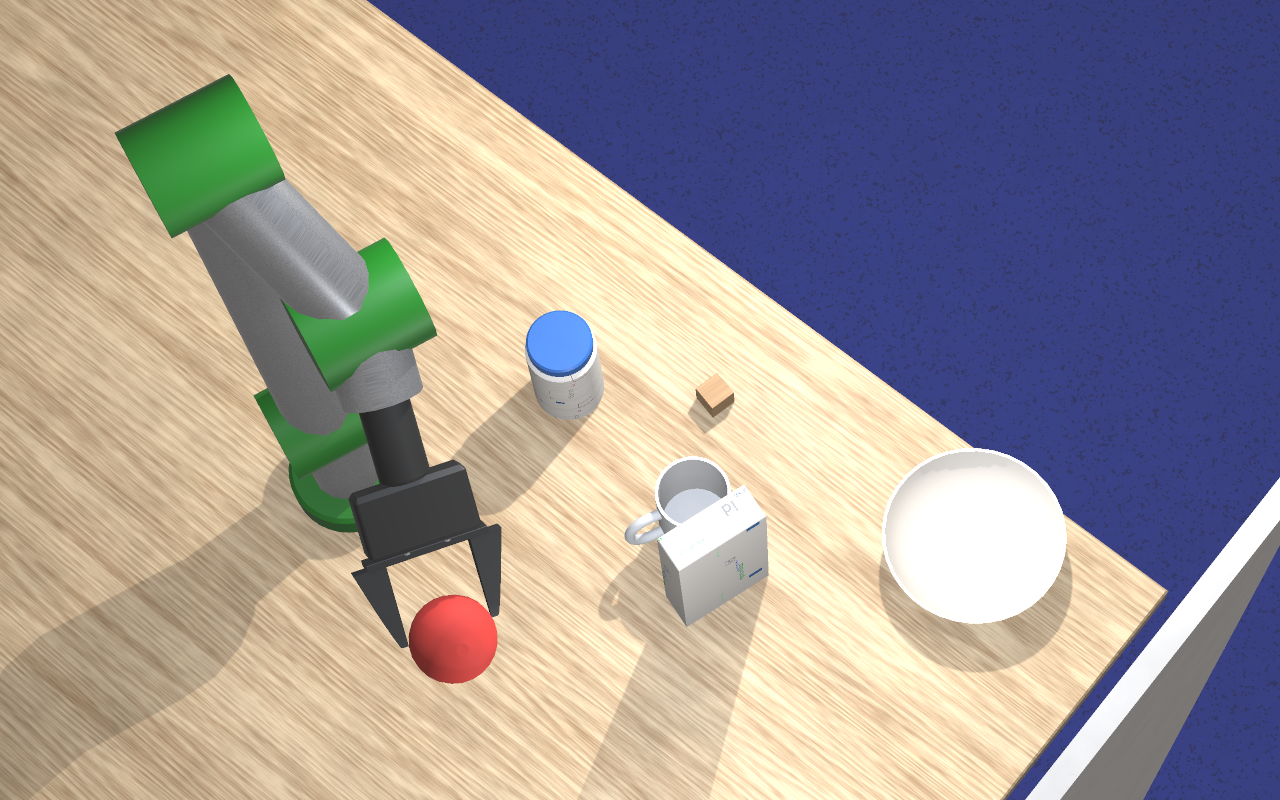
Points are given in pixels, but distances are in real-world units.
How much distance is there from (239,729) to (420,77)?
27.22 inches

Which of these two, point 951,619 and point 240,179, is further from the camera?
point 951,619

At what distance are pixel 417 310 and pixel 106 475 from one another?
26.45 inches

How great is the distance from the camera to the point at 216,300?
108.75 inches

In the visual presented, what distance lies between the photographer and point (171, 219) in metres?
2.012

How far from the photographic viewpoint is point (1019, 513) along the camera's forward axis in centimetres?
263.2

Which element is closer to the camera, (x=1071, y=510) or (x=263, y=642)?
(x=263, y=642)

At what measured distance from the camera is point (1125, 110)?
364.4 cm

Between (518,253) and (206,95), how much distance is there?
2.535ft

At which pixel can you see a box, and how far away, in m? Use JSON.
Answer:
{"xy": [714, 555], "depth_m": 2.472}

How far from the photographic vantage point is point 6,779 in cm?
260.5

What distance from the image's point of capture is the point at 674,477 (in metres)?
2.614

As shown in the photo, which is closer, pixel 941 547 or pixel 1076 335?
pixel 941 547

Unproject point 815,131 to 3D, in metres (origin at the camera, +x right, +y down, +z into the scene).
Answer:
(0.230, -0.352, 3.657)

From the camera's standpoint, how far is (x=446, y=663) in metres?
2.212

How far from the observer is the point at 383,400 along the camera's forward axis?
7.094 ft

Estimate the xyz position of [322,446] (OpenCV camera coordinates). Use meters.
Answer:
(-0.283, 0.041, 2.486)

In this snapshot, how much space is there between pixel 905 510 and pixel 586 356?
1.100ft

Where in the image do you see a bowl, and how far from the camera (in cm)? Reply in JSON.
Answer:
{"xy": [974, 535], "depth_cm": 263.2}
